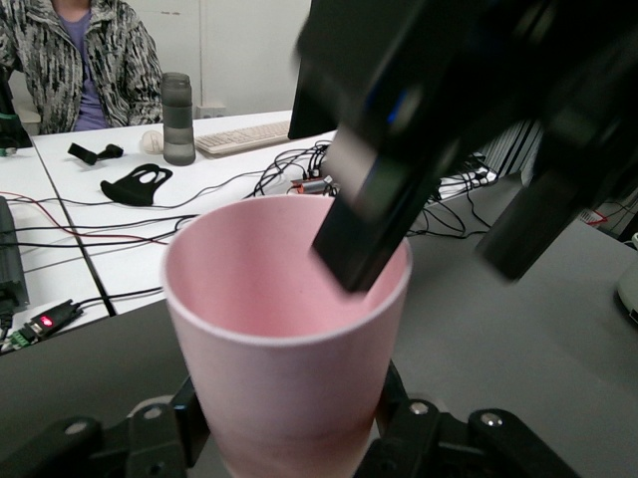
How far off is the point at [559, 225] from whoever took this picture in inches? It's roughly 6.2 inches from the lens.
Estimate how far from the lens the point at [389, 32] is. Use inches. Around 3.2 inches.
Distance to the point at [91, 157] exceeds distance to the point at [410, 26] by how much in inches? 32.4 inches.
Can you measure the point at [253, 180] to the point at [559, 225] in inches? Around 35.2 inches.
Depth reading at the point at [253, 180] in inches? Looks like 39.1 inches.
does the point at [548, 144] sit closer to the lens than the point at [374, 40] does no
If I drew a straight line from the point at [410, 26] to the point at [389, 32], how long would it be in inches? Straight line: 0.2 inches.
